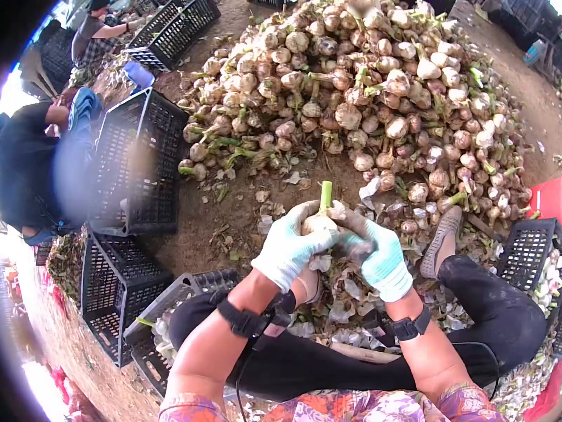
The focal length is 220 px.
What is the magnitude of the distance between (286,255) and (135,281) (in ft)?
1.72

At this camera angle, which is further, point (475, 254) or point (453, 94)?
point (475, 254)

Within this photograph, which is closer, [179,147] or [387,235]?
[387,235]

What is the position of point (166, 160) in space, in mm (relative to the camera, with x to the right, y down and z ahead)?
(-383, -166, 629)

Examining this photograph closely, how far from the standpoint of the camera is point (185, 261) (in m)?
0.67

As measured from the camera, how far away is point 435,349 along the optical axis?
0.19 m

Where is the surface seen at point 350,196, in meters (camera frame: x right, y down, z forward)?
(0.189, -0.041, 0.573)

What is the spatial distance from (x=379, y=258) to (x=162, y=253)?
0.72 m

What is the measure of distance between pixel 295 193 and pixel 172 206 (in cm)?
41.2

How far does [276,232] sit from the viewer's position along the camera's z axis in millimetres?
269

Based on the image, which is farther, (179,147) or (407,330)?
(179,147)

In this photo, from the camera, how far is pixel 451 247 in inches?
17.41

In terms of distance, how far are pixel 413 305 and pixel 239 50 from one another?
821mm

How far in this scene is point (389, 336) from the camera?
0.25 meters

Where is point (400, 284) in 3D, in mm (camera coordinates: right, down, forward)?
(148, 93, 230)

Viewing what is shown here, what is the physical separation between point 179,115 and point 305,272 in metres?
0.66

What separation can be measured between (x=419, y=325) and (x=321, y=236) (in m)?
0.18

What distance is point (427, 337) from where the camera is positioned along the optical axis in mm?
200

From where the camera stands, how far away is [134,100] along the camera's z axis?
0.53m

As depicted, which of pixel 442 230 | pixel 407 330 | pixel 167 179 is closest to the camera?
pixel 407 330

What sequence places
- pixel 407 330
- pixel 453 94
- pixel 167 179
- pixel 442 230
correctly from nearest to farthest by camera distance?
pixel 407 330
pixel 453 94
pixel 442 230
pixel 167 179

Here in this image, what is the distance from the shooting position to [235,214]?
25.10 inches

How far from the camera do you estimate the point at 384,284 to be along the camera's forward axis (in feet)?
0.77
